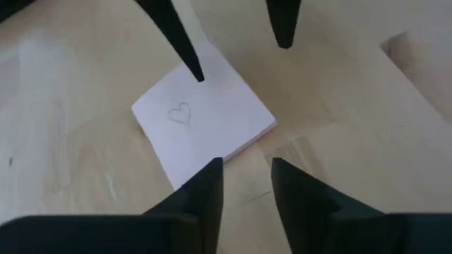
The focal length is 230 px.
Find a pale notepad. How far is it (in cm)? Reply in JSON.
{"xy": [203, 119], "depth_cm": 14.2}
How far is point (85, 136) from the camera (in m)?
0.179
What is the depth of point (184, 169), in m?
0.140
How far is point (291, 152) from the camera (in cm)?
13.3
